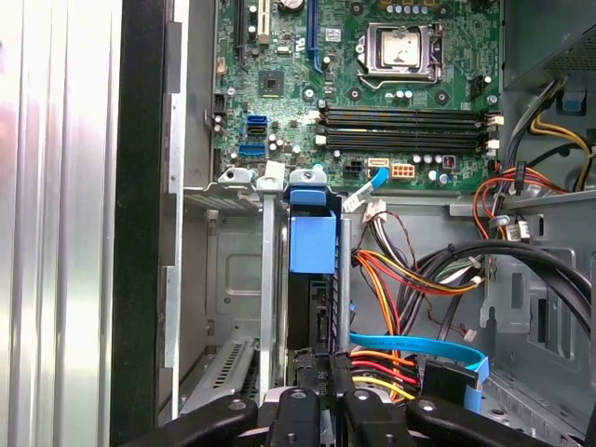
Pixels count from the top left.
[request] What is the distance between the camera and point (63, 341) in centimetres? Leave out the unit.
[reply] 32.8
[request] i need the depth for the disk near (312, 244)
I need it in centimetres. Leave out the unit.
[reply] 17.3
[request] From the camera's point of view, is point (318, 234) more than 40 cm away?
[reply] no
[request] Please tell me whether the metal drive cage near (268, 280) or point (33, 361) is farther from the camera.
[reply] point (33, 361)
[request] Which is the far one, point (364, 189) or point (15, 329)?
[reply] point (15, 329)
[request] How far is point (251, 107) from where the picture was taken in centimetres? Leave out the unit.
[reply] 31.6
